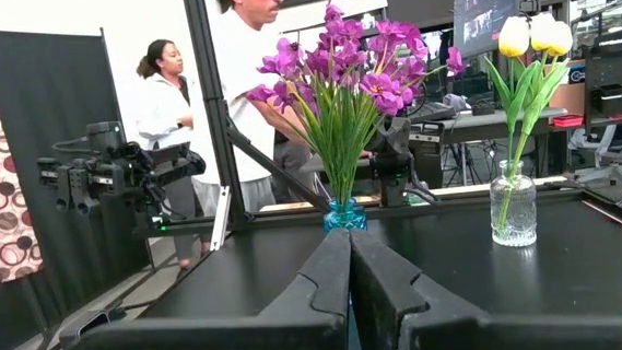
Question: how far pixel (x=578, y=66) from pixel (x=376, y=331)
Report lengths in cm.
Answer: around 254.2 centimetres

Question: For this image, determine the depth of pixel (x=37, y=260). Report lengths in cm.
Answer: around 204.7 centimetres

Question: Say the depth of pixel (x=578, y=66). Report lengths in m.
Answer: around 1.991 metres

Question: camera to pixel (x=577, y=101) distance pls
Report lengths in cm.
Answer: around 200.6 centimetres

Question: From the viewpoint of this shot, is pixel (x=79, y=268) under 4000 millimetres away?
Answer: yes

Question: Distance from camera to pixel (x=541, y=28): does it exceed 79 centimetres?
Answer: no

